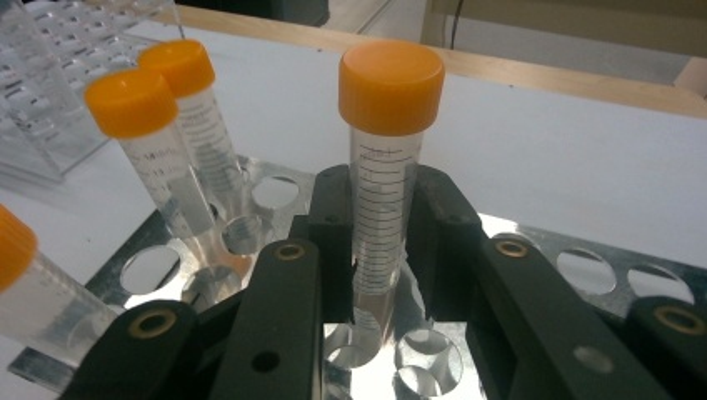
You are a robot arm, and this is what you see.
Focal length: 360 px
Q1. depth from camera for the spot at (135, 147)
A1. 10.2 centimetres.

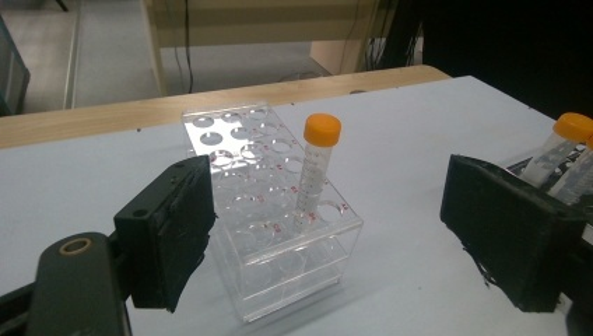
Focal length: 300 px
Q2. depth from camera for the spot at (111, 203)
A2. 26.4 centimetres.

